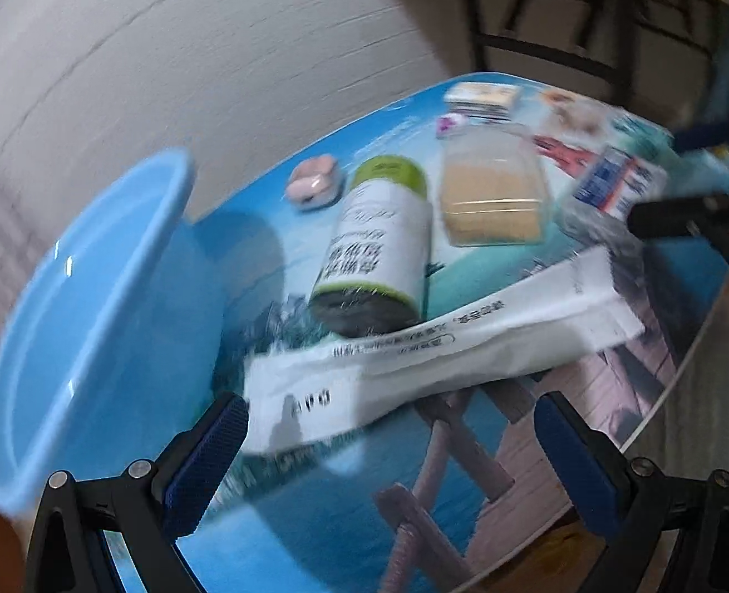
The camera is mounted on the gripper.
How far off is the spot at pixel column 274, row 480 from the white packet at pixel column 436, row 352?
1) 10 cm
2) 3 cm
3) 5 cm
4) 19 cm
1)

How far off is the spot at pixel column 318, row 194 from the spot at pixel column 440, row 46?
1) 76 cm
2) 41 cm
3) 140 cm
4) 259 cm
1)

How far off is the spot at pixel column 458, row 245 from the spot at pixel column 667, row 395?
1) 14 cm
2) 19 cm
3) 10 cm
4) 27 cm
1)

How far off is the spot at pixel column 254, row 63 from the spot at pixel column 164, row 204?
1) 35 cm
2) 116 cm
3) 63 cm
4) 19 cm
3)

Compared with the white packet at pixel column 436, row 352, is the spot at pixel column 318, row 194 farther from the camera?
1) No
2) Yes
2)

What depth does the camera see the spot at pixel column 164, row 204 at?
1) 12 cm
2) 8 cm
1)

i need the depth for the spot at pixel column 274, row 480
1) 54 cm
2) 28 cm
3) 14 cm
3)

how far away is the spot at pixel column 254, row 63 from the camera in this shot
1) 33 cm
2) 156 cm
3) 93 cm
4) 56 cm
4)

